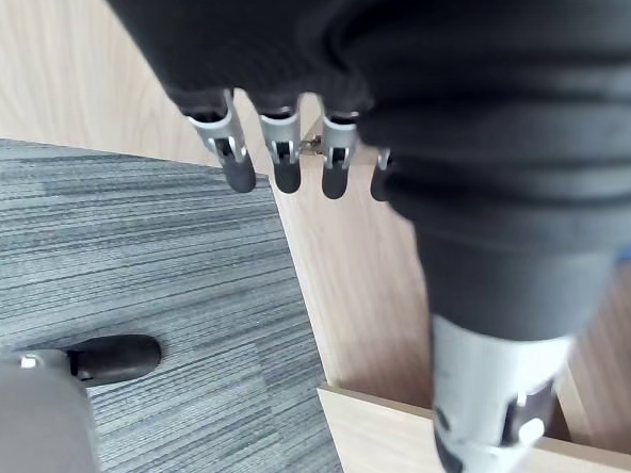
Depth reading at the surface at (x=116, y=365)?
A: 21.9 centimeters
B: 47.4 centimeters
B
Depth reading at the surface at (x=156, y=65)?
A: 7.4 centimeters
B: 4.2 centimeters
A
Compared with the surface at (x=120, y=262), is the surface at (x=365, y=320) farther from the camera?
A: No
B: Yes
B
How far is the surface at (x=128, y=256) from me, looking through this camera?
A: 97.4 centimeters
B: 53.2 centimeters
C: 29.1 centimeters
B
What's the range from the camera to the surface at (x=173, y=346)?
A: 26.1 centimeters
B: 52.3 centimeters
B
